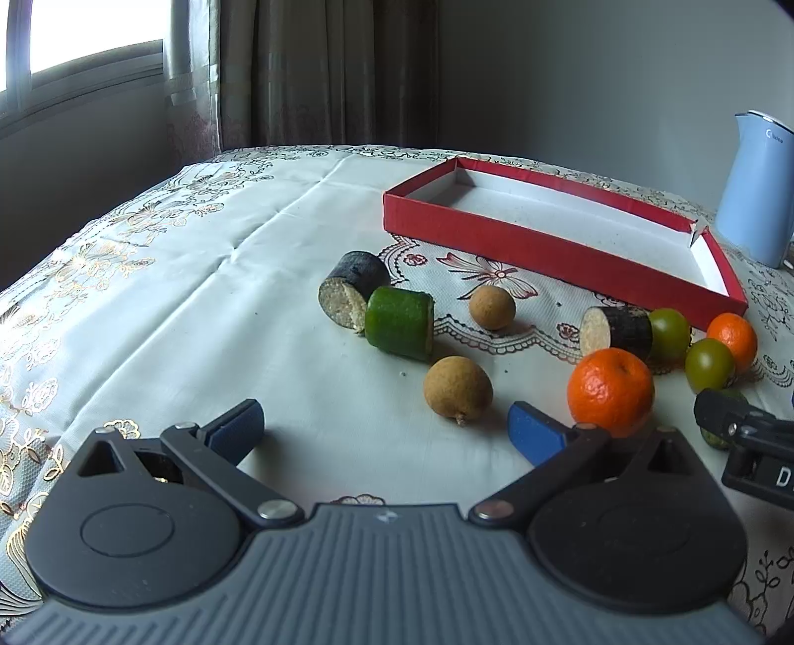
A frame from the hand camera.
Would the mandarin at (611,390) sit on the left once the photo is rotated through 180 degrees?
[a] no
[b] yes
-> [b] yes
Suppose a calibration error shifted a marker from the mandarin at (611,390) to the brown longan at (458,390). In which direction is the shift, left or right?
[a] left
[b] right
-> [a] left
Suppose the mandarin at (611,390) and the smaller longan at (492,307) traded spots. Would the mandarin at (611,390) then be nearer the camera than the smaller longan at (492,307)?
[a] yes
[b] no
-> [b] no
